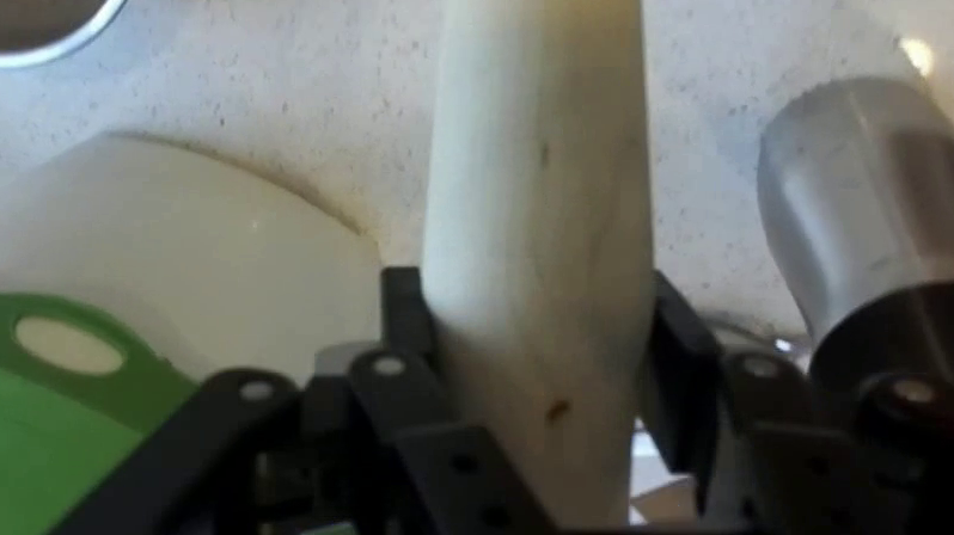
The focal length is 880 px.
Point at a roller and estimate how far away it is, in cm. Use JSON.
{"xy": [544, 74], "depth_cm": 15.2}
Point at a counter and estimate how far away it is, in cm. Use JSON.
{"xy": [305, 26], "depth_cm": 44.8}
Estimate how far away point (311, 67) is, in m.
0.460
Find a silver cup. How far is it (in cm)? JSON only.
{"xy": [885, 200], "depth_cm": 33.6}
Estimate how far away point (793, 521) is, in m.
0.088
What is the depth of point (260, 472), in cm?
11.1
